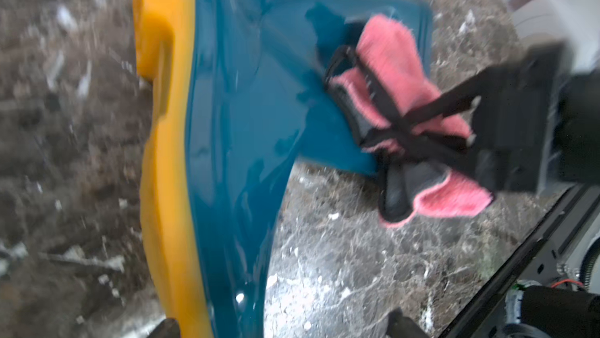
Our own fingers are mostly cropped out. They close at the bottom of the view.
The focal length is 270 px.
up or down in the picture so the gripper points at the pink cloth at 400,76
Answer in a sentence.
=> It has to go up to point at the pink cloth at 400,76.
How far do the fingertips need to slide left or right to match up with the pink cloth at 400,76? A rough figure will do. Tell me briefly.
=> Best guess: 86 millimeters right.
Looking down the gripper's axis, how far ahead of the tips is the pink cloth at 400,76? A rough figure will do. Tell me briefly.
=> 150 millimeters along the approach axis.
